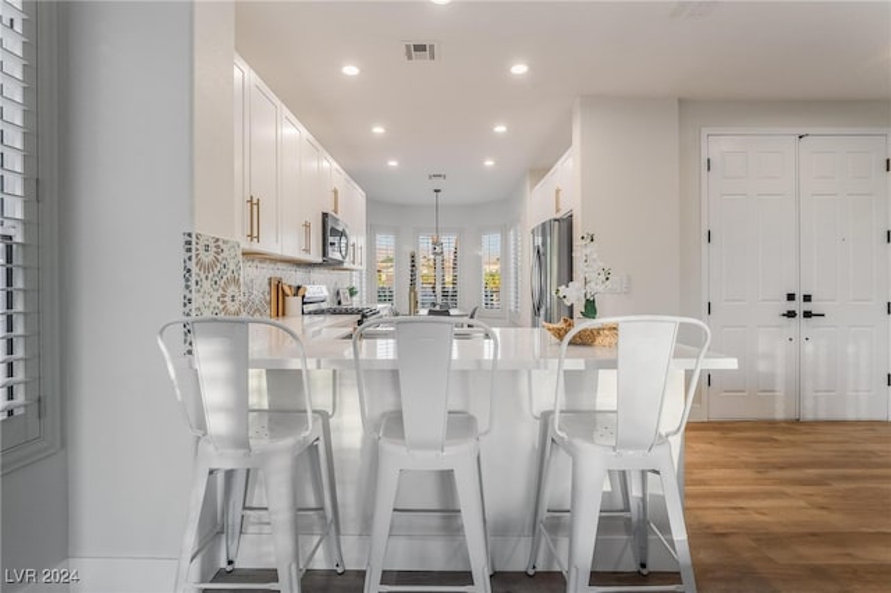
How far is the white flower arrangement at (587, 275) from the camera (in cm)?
201.4
